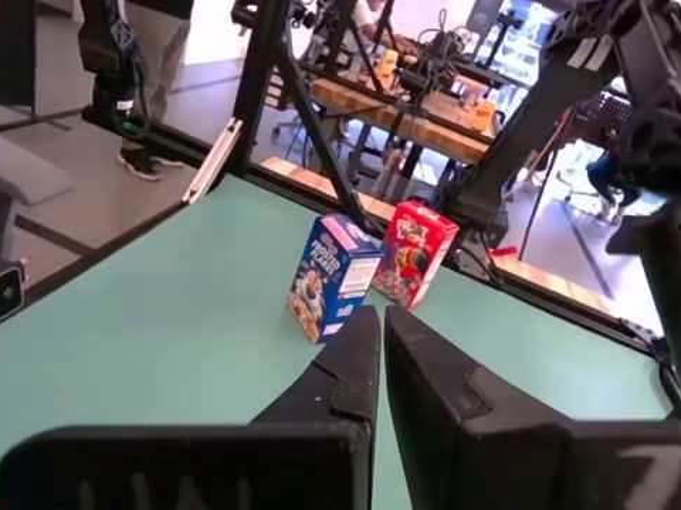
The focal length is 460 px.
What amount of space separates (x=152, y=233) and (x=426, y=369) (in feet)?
1.83

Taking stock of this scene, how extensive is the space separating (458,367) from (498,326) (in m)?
0.62

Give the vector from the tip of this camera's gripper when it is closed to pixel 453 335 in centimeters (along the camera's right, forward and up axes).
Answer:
(13.4, 48.9, -8.5)

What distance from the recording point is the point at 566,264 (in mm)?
3153

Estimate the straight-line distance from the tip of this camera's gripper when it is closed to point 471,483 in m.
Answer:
0.06

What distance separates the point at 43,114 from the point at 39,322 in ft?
9.45

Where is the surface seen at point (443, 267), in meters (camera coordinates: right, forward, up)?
(0.166, 0.749, -0.019)

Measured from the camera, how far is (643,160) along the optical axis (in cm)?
26.4

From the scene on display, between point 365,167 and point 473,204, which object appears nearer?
point 473,204

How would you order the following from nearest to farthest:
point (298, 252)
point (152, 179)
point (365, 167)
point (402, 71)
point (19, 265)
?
point (19, 265) < point (298, 252) < point (402, 71) < point (152, 179) < point (365, 167)

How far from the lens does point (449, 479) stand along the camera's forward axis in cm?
6.3

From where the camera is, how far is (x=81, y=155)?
2.45 metres

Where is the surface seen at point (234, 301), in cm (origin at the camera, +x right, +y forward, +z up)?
(-11.7, 51.8, -5.1)

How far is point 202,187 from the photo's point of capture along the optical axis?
0.69m

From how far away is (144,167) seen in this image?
2.48 m

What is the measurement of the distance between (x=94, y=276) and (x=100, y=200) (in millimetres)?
1909

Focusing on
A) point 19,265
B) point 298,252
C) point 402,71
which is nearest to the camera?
point 19,265

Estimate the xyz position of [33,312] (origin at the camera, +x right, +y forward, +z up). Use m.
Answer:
(-0.273, 0.414, -0.051)

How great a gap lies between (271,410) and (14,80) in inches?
126.83

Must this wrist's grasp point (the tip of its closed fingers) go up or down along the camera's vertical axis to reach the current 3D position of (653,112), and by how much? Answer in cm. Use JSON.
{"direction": "up", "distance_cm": 10.2}

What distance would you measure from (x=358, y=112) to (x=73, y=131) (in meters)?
1.84

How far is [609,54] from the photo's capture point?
1.450ft

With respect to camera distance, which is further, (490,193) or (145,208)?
(145,208)

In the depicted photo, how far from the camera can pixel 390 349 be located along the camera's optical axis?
9.1 centimetres

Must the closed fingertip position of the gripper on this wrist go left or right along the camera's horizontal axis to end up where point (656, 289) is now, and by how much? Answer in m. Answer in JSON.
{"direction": "right", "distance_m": 0.158}

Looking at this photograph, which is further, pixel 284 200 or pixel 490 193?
pixel 284 200

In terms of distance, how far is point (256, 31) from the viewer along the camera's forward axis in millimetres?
663
